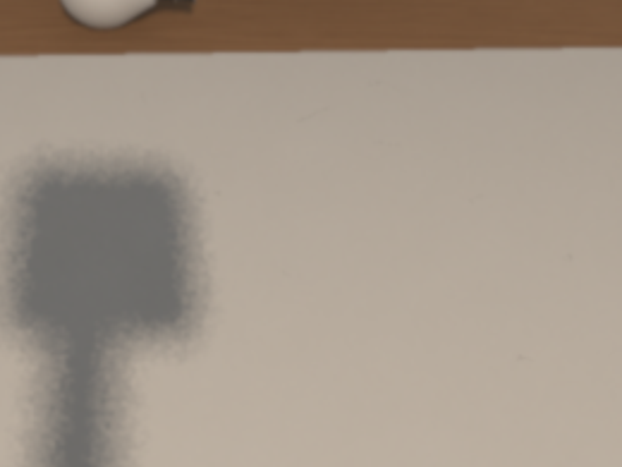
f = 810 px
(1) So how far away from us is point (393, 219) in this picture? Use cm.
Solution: 25.4 cm.
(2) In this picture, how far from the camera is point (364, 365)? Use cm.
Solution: 20.3 cm.
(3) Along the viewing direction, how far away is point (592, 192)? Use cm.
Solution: 27.8 cm.
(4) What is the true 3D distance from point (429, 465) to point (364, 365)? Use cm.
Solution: 3.2 cm.
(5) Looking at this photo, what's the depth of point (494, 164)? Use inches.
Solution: 11.3 in.
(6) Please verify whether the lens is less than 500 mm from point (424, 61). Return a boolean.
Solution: True
